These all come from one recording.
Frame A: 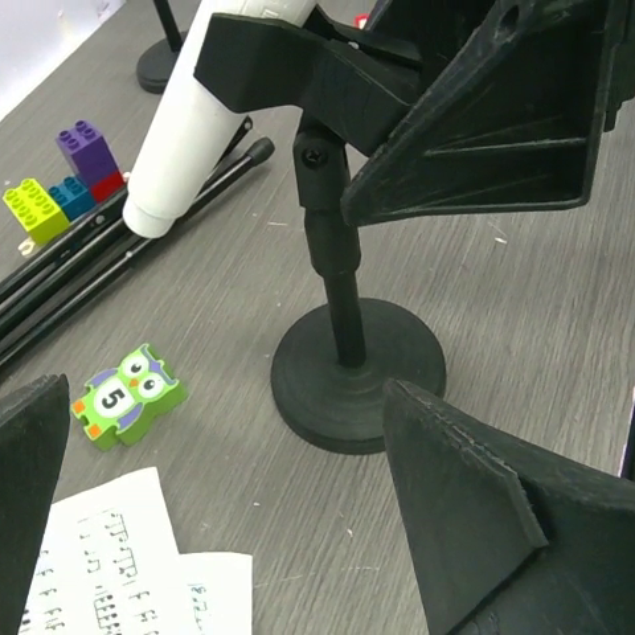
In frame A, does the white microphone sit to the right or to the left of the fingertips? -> left
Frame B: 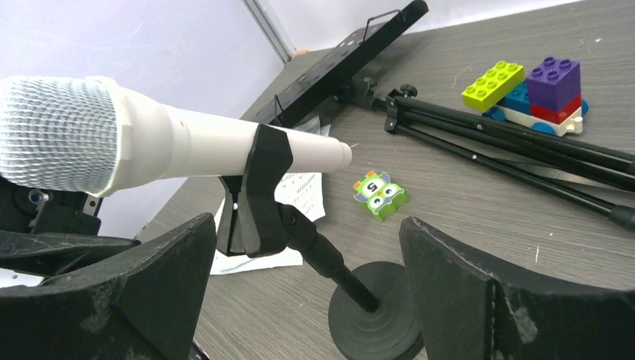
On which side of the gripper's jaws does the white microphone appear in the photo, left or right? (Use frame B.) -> left
